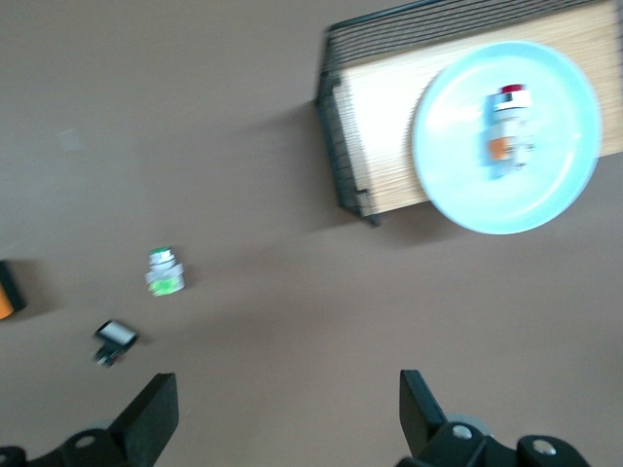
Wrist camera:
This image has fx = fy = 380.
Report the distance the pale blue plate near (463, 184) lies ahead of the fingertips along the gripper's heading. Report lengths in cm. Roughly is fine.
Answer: 23 cm.
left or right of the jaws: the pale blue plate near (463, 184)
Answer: Right.
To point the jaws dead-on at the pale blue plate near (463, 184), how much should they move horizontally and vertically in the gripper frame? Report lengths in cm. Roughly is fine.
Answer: Right 16 cm and up 10 cm.
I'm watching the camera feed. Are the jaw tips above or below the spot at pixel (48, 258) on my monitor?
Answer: Below.
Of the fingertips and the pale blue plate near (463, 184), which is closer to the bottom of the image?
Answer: The fingertips.
